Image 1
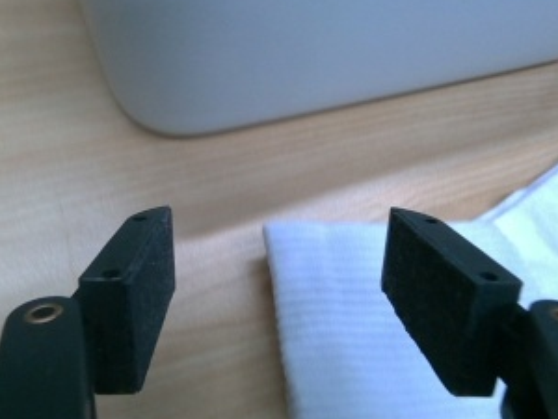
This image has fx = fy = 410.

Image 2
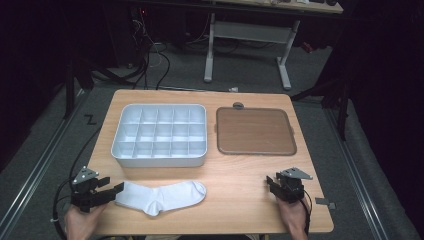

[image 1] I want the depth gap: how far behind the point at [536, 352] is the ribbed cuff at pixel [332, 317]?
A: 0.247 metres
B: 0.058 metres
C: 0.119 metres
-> C: 0.119 metres
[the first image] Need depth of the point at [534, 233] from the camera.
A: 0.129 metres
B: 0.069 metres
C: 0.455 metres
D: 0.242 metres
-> D: 0.242 metres
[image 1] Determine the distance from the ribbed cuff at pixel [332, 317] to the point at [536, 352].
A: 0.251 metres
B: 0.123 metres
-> B: 0.123 metres
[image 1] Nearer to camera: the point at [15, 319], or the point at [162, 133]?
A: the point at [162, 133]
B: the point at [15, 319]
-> B: the point at [15, 319]
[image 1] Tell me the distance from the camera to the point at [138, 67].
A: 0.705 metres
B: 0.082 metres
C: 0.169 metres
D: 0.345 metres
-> C: 0.169 metres
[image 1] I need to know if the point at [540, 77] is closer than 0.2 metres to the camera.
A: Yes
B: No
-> B: No
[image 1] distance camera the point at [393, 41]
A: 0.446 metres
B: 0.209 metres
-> B: 0.209 metres
